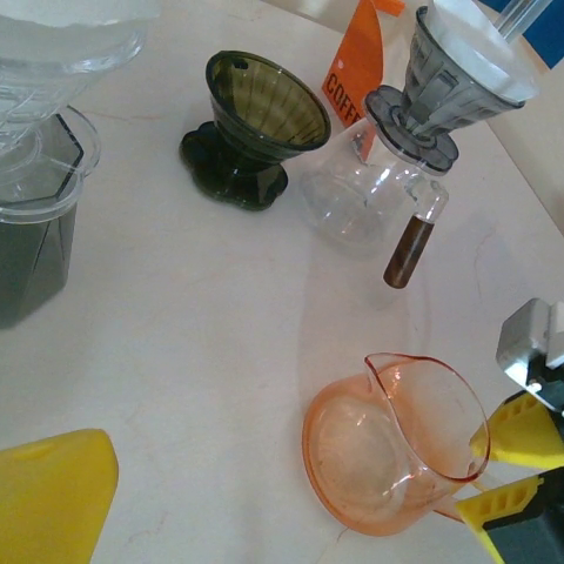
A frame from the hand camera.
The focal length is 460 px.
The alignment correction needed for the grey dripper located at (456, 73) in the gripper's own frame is 7.5 cm right and 6.4 cm up.
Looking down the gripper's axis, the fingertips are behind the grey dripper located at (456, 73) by 26.7 cm.
